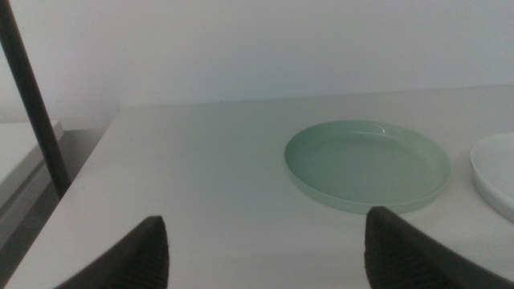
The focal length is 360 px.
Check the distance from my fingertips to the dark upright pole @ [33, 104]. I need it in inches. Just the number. 13.9
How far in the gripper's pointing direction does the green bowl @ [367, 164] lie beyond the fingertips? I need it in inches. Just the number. 11.6
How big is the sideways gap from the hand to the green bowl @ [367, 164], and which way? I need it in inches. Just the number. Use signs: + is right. 5.1
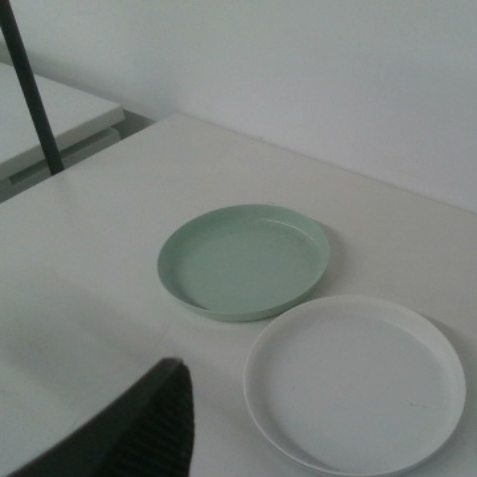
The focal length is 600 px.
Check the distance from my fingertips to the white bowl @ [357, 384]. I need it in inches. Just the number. 16.2
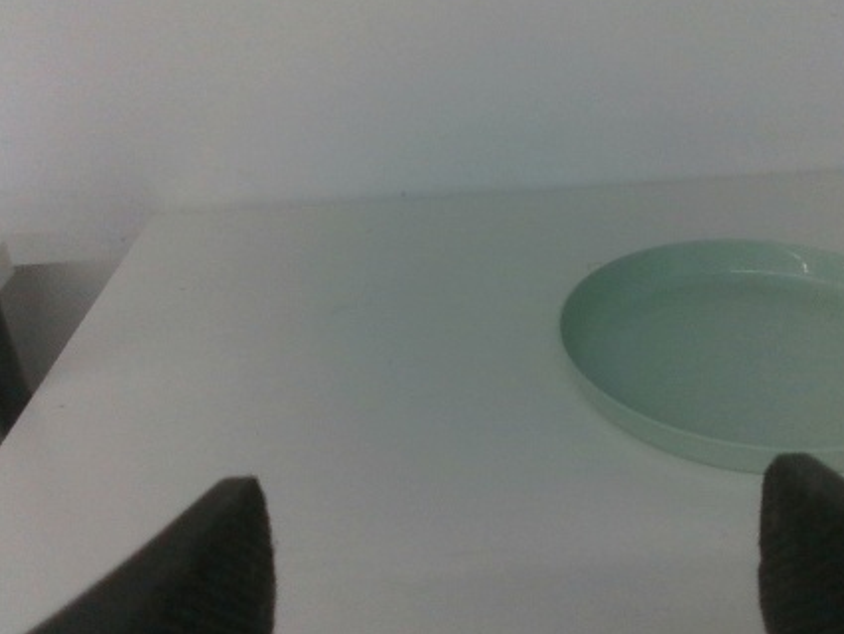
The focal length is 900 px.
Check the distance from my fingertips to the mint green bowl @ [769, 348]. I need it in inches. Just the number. 13.4
